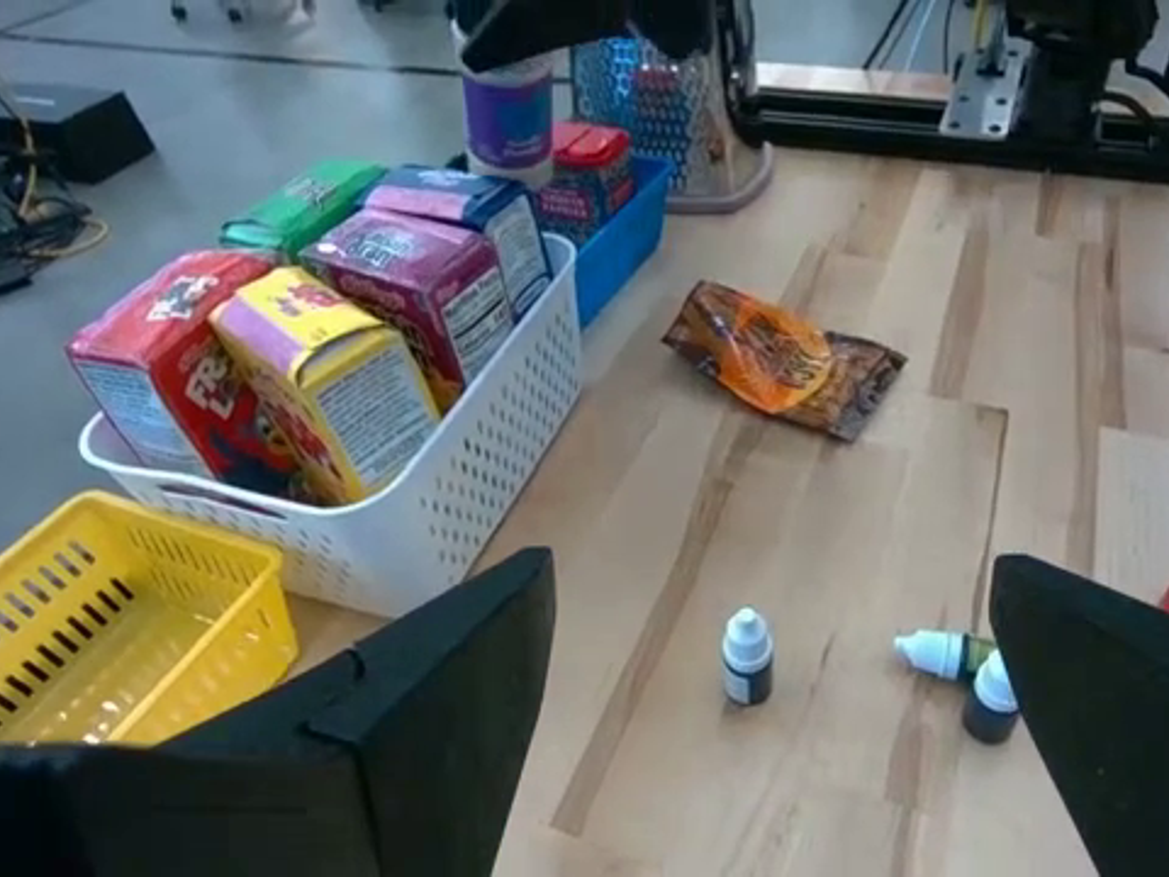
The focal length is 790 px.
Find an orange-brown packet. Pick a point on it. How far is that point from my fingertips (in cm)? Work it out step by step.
Where the fingertips would meet: pixel (776, 584), depth ≈ 11.0 cm
Orange-brown packet: pixel (812, 376), depth ≈ 42.9 cm
Ahead = object depth − fingertip depth = 42.9 − 11.0 = 31.9 cm
Right of the fingertips ≈ 4.9 cm
Down from the fingertips ≈ -5.7 cm
Straight-line distance = √(ahead² + right² + down²) = √(31.9² + 4.9² + (-5.7)²) = 32.8 cm
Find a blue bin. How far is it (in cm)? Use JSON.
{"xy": [624, 242], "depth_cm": 49.8}
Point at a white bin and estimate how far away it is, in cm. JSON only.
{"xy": [381, 551], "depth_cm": 29.7}
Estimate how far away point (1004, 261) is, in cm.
50.9
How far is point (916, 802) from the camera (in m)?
0.275
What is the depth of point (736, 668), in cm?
28.5
